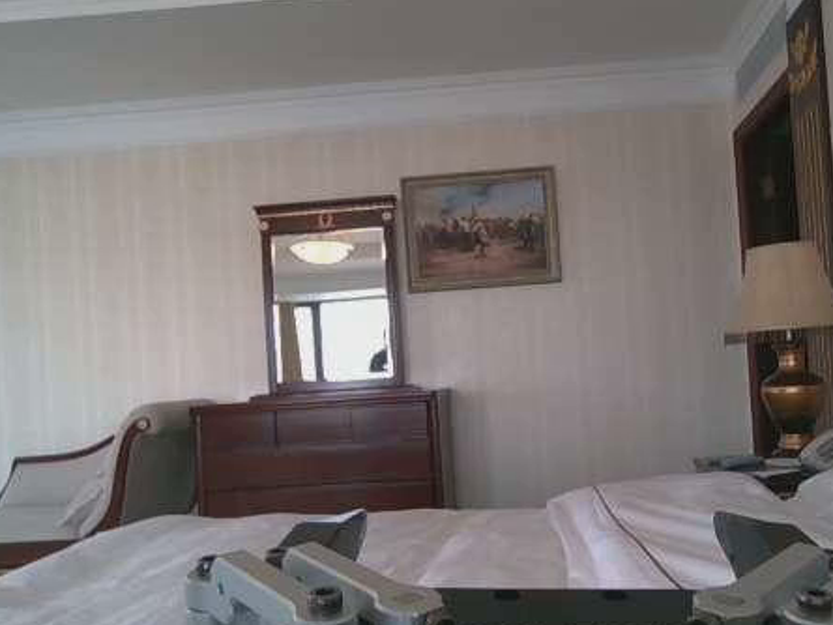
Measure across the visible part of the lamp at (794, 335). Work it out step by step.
Actual size: about 56.8 cm
Edge pixels: (762, 246), (821, 407)
Apparent size = sqrt((821 - 762)^2 + (407 - 246)^2) = 171 px
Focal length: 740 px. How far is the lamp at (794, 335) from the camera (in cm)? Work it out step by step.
Depth = focal length * actual size / apparent size = 740 * 56.8 / 171 = 245.8 cm
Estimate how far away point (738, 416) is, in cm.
371.9
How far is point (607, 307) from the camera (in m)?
3.754
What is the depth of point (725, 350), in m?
3.729
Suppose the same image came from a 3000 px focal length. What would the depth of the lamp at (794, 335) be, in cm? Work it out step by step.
Depth = focal length * actual size / apparent size = 3000 * 56.8 / 171 = 996.5 cm
